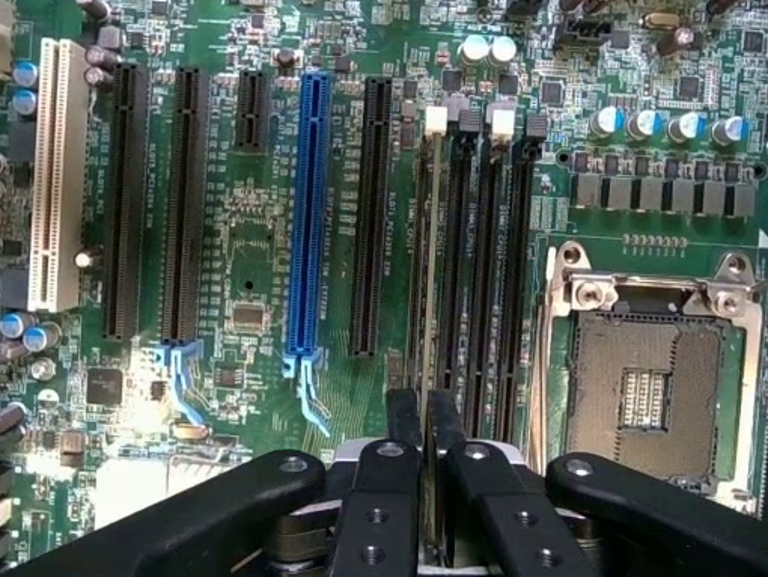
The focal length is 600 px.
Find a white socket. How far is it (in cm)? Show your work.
Location: (54, 174)
Opposite edges: (52, 312), (66, 40)
Span in the image = sqrt((66 - 52)^2 + (312 - 40)^2) = 272 px
True span ≈ 8.4 cm
Depth = focal length * true span / span in the image = 600 * 8.4 / 272 = 18.5 cm
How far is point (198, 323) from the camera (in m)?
0.197
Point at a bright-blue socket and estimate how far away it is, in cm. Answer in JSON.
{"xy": [309, 219], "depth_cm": 19.0}
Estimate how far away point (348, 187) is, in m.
0.196
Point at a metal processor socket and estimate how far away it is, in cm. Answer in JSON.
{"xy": [652, 392], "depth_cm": 19.8}
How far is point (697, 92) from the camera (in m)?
0.195
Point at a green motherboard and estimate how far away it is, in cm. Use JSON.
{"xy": [240, 280], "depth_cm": 19.7}
